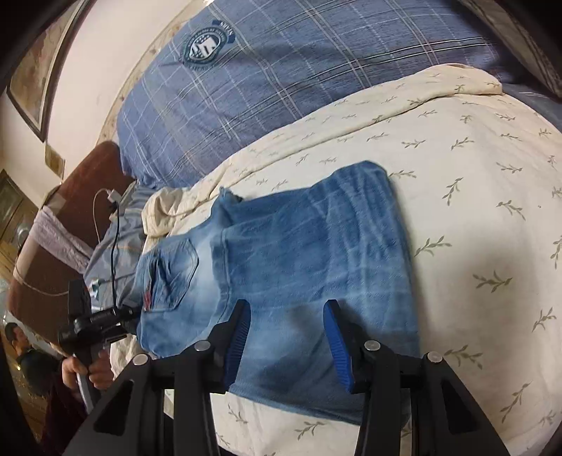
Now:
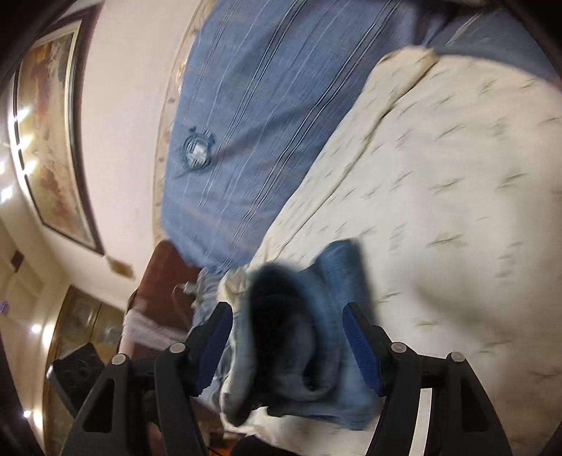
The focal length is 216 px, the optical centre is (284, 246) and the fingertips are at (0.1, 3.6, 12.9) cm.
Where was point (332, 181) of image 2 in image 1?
[352, 123]
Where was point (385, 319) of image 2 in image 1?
[426, 271]
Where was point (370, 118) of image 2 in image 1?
[426, 91]
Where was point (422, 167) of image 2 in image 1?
[487, 144]
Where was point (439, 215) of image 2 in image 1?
[504, 186]
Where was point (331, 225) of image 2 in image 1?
[342, 158]
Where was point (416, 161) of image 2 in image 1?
[482, 138]
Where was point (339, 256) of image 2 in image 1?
[380, 176]
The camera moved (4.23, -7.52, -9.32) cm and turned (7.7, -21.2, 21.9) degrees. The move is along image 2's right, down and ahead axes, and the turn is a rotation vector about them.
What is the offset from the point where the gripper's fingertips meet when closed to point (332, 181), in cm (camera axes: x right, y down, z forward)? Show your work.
Match in image 1: (352, 123)
Lens distortion: too large to triangulate
Depth ≈ 33.1 cm
Right of the camera ≈ 7.7 cm
Down from the camera ≈ -10.5 cm
From the fingertips = (right, down, depth) − fingertips = (7.7, -10.5, 33.1) − (0.1, 3.6, 12.9) = (7.6, -14.1, 20.2) cm
Is that point where the fingertips would close? no
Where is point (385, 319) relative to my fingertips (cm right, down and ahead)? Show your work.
Match in image 1: (426, 271)
Lens distortion: too large to triangulate
Depth ≈ 15.9 cm
Right of the camera ≈ 8.5 cm
Down from the camera ≈ 6.1 cm
From the fingertips = (right, down, depth) − fingertips = (8.5, 6.1, 15.9) − (0.1, 3.6, 12.9) = (8.4, 2.5, 3.0) cm
Is that point where the fingertips would close? no
